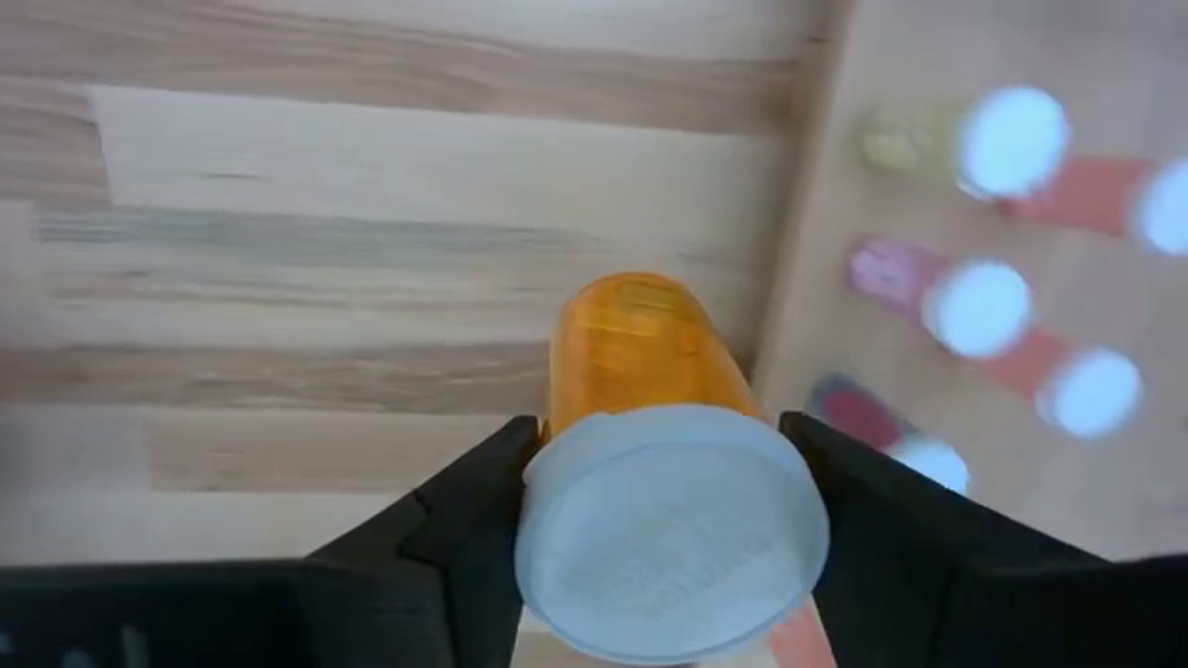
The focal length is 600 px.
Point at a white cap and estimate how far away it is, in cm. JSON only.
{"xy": [674, 537], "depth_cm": 8.1}
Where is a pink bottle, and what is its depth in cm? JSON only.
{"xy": [1116, 195], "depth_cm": 17.1}
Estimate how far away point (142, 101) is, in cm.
22.3
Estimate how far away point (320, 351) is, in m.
0.262
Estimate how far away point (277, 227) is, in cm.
24.3
